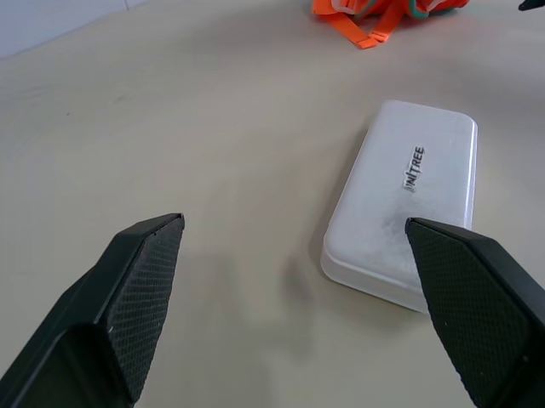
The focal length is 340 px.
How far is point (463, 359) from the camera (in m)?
0.07
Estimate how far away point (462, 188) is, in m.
0.19
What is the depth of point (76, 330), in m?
0.06
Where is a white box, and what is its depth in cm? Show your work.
Position in the image: (413, 170)
Edge pixels: (349, 177), (470, 226)
Size in the image = √((470 - 349)² + (226 - 177)²) = 131 px
Real size ≈ 7.0 cm
Depth = focal length · real size / size in the image = 340 · 7.0 / 131 = 18.2 cm
